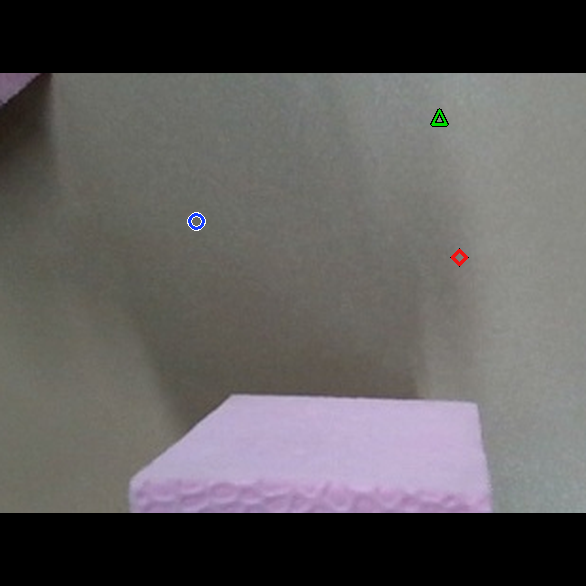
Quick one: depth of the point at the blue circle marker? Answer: approximately 21.4 centimeters
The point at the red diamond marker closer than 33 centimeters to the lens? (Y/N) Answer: Y
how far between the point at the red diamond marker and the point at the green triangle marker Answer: approximately 3.9 centimeters
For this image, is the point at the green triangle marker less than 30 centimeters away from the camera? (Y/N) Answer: Y
